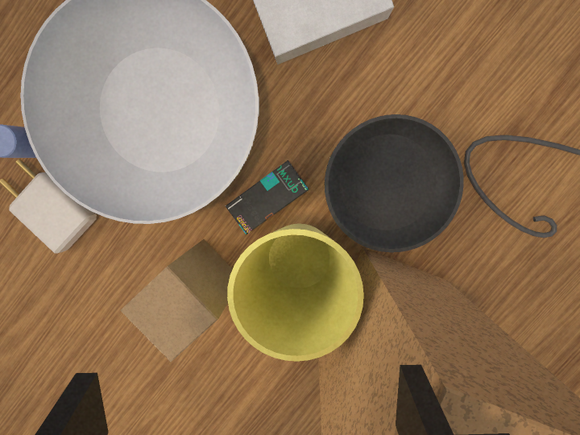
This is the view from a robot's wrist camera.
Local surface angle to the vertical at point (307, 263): 90 degrees
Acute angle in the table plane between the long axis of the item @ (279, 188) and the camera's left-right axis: 36 degrees
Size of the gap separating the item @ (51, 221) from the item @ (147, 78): 24mm
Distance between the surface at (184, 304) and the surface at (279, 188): 104mm
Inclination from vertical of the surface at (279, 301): 7 degrees
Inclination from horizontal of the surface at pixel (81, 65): 38 degrees
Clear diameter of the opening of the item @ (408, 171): 83mm
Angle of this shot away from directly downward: 8 degrees
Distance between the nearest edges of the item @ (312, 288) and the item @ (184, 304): 11mm
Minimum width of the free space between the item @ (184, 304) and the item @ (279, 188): 27mm
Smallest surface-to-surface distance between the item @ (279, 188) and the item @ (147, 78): 19mm
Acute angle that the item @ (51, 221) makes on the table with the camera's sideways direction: 45 degrees
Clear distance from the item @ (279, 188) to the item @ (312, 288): 10mm
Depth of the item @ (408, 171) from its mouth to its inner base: 23mm
